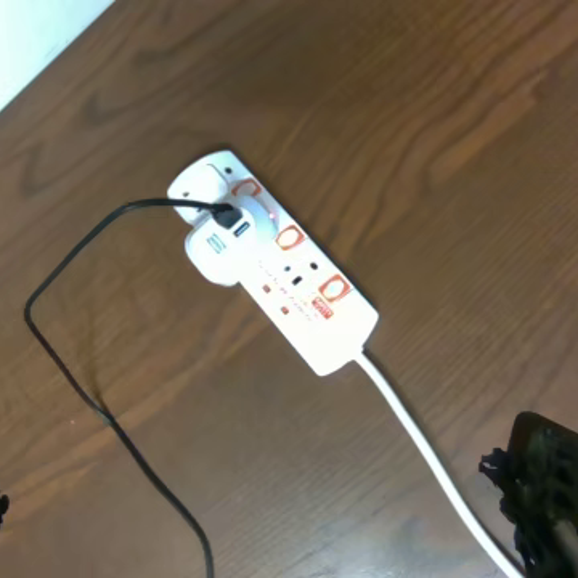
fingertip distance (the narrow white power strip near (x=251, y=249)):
30.6 cm
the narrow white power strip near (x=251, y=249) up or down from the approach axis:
down
